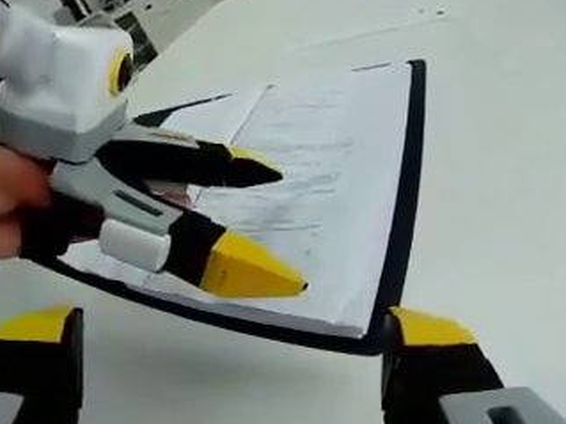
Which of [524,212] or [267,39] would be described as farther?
[267,39]

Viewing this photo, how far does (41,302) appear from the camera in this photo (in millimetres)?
348

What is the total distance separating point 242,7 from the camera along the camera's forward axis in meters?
0.90

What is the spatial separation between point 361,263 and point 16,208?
0.673 ft

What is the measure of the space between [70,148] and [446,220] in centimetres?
23.2

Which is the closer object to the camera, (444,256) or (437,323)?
(437,323)

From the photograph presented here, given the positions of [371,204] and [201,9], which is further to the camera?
[201,9]

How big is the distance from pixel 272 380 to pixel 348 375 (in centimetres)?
4.6

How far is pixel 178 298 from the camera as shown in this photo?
27.4 centimetres

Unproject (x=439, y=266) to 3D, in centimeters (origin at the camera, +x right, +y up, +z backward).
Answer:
(9.8, -3.7, -22.1)

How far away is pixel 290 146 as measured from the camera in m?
0.35

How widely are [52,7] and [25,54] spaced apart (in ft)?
15.90

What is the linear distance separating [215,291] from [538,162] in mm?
240

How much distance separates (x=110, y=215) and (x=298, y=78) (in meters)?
0.34

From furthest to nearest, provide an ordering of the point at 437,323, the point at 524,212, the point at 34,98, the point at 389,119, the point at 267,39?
1. the point at 267,39
2. the point at 389,119
3. the point at 524,212
4. the point at 34,98
5. the point at 437,323

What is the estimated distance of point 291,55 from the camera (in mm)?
528

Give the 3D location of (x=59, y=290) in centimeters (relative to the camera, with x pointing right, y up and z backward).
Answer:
(-23.8, -9.4, -35.2)

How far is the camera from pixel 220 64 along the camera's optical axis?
0.63 meters

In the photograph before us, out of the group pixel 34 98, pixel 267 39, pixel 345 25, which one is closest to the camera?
pixel 34 98

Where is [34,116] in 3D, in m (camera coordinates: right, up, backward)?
(-0.119, 0.043, -0.148)

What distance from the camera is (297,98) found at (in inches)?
16.16

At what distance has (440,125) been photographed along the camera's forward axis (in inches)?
11.88

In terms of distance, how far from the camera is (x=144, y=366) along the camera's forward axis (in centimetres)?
24.9
